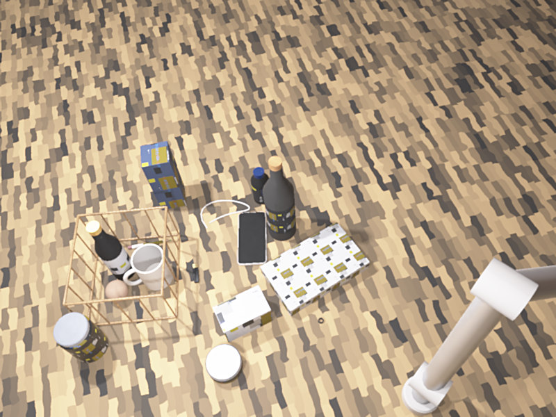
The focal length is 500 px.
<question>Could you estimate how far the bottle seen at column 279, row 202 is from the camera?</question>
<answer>approx. 120 centimetres</answer>
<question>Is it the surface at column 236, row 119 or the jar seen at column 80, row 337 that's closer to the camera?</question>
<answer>the jar seen at column 80, row 337</answer>
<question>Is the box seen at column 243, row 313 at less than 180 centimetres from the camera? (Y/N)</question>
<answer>Y</answer>
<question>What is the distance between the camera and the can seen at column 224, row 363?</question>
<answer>approx. 116 centimetres</answer>
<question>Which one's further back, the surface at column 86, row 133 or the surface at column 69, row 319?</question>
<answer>the surface at column 86, row 133</answer>
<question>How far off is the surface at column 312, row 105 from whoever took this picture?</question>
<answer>approx. 161 centimetres</answer>
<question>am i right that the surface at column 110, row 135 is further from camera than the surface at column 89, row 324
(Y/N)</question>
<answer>Y</answer>
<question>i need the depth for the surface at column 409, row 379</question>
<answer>approx. 111 centimetres</answer>
